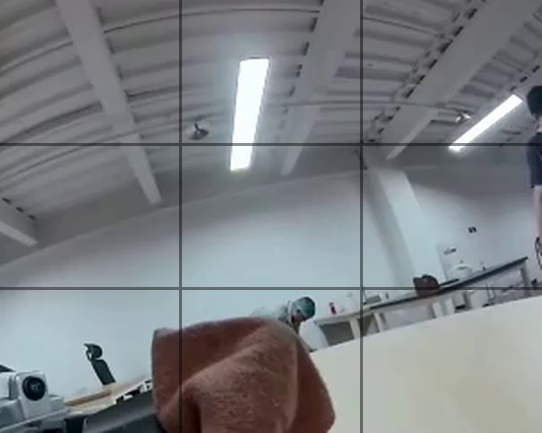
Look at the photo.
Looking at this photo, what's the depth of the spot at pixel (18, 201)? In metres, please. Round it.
2.6 metres
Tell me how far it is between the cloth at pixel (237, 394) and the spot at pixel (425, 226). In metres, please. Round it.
4.4 metres
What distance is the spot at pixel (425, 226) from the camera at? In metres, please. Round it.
3.8 metres
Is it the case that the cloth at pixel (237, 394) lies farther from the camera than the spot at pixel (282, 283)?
nope
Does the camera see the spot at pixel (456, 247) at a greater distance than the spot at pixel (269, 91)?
yep
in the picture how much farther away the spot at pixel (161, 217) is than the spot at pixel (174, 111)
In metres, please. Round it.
0.8 metres
